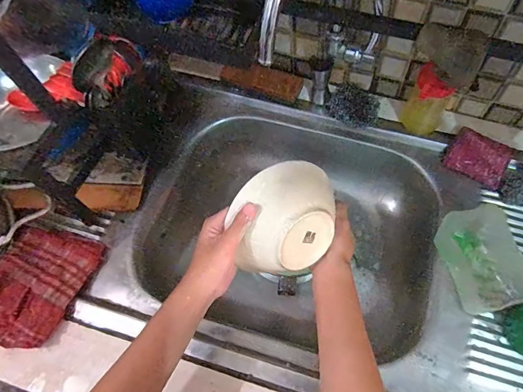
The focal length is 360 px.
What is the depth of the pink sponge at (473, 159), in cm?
60.5
